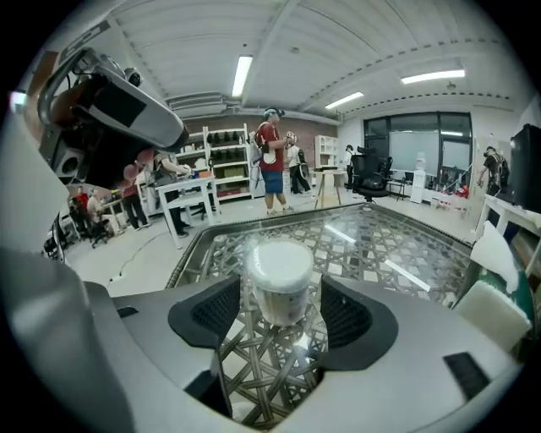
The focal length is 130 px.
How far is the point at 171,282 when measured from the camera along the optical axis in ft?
0.501

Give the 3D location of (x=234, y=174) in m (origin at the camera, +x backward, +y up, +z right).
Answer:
(-3.319, 1.119, -1.129)

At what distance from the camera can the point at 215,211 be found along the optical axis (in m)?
2.683

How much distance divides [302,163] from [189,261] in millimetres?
3786

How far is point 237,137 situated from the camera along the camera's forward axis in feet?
9.337

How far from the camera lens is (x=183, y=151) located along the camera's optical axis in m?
2.577

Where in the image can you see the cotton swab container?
(278, 279)

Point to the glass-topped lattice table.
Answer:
(407,254)

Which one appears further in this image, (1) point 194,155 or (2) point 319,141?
(2) point 319,141

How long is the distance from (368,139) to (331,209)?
5221 millimetres

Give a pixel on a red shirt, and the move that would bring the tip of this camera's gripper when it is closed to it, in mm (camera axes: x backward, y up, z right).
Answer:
(274,166), offset (-1501, 698, -12)

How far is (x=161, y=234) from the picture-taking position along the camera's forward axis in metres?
1.749

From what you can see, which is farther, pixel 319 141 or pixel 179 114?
pixel 319 141

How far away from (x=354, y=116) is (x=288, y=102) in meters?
2.460

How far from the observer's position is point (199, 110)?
245.8cm

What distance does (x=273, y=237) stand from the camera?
11.61 inches

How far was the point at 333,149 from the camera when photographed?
4401 millimetres

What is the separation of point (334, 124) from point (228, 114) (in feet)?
12.786

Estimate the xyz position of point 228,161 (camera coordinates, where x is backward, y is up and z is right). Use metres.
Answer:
(-3.050, 1.384, -1.219)

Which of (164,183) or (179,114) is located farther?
(179,114)
